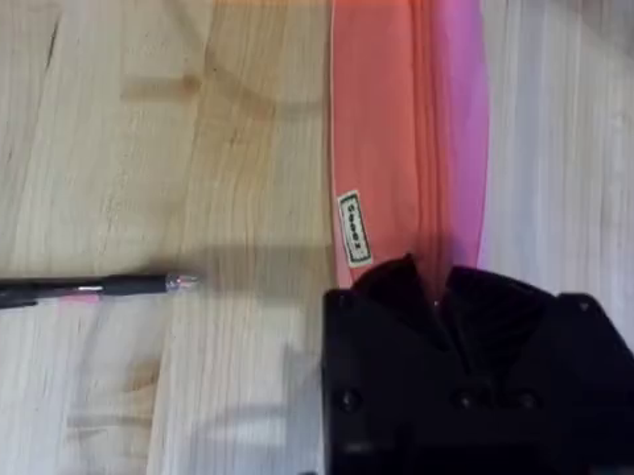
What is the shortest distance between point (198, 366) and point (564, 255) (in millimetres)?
222

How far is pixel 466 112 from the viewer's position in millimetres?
208

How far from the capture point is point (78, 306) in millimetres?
268

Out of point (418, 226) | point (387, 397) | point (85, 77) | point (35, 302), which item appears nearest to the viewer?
point (387, 397)

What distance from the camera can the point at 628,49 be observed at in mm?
310

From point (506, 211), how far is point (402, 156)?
0.381 feet

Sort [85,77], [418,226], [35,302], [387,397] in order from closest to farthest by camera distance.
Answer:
[387,397], [418,226], [35,302], [85,77]

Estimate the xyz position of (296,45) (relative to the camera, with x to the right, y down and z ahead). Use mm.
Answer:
(-13, -118, 297)

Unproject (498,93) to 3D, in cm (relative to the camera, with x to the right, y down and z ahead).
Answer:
(11.3, -9.0, 30.1)

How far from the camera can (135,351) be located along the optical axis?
266 millimetres

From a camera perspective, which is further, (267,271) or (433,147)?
(267,271)

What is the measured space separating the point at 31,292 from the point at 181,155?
0.112 meters

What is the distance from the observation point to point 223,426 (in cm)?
26.2

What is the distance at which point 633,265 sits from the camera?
28.8 cm

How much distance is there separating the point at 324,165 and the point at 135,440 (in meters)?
0.186

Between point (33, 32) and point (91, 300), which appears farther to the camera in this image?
point (33, 32)

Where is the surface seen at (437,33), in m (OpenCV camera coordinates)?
(0.052, -0.088, 0.208)

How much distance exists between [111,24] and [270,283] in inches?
7.28

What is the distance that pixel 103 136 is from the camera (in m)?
0.283

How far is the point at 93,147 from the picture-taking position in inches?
11.09

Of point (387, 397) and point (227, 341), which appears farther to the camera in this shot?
point (227, 341)

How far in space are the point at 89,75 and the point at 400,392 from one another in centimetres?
26.9

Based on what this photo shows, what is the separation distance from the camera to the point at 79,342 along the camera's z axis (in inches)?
10.43
